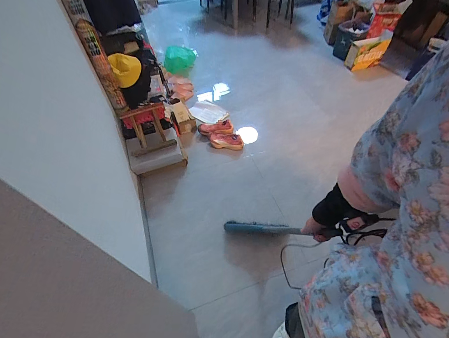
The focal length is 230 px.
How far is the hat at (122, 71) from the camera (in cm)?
142.1
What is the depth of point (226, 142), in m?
1.68
